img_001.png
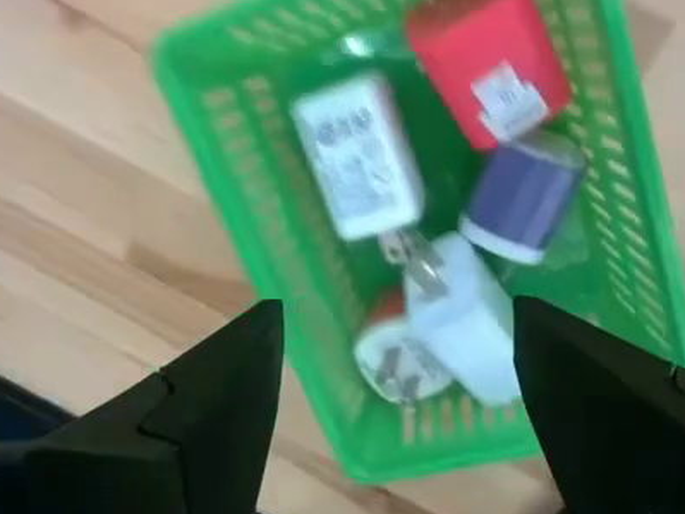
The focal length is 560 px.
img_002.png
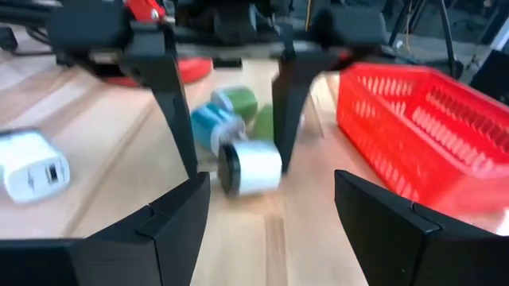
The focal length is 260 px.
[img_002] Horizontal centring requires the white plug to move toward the right.
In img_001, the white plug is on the right.
